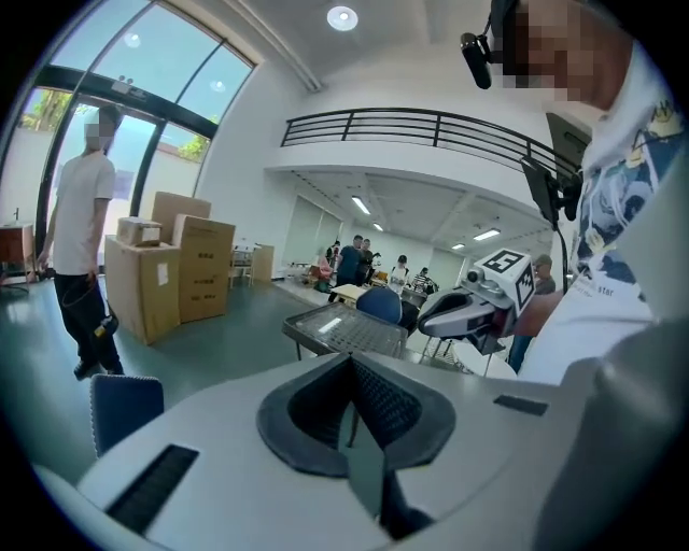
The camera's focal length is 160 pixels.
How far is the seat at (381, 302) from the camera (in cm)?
157.4
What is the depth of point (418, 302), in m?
4.632
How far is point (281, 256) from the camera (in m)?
4.533
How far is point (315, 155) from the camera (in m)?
2.591
